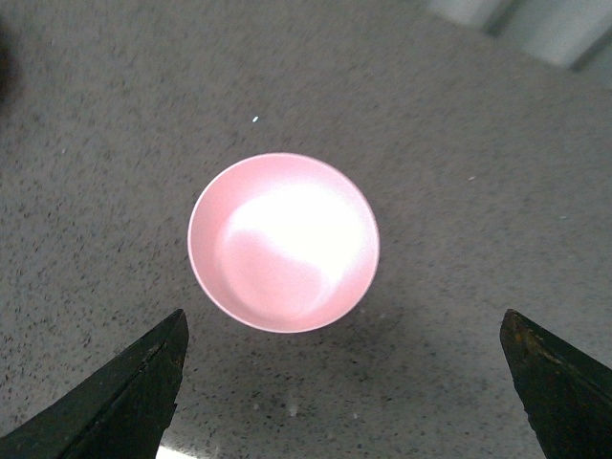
<question>How far must I translate sideways so my jaws align with the bowl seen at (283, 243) in inches? Use signs: + is left.</question>
<answer>1.0</answer>
<question>What advance is still needed to bring the fingertips level with the bowl in inches?</question>
<answer>6.6</answer>
